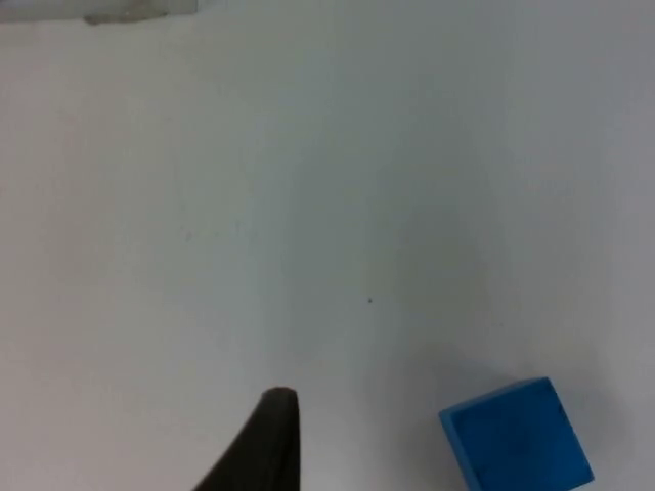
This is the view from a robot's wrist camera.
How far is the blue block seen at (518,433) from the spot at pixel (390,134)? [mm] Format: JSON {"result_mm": 184}
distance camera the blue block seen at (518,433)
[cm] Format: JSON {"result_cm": 28.1}
